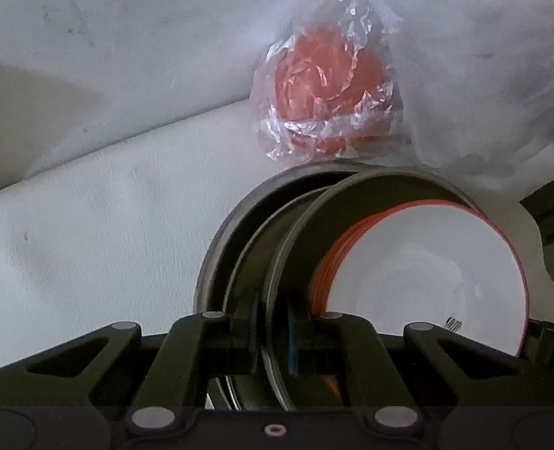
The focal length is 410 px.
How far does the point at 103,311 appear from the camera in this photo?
0.175 metres

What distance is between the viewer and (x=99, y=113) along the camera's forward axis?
180 millimetres

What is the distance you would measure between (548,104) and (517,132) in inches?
0.75

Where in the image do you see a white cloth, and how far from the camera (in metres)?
(22, 260), 0.166 metres

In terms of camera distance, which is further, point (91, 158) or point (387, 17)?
point (91, 158)

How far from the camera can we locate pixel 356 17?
163mm

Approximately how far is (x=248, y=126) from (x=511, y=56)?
156 millimetres

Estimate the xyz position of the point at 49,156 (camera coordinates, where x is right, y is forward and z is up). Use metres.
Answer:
(-0.113, 0.181, 0.033)

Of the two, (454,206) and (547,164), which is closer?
(454,206)

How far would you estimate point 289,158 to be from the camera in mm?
208

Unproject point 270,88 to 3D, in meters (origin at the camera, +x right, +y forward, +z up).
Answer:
(-0.003, 0.201, 0.068)

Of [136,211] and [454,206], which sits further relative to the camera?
[136,211]

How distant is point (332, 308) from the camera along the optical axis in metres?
0.142

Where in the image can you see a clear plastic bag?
(521,27)

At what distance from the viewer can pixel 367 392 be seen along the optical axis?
0.069 m

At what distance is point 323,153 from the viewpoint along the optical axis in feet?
0.679

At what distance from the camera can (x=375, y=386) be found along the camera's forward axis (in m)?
0.071

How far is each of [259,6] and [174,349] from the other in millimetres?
154

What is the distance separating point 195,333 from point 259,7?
14.8 cm
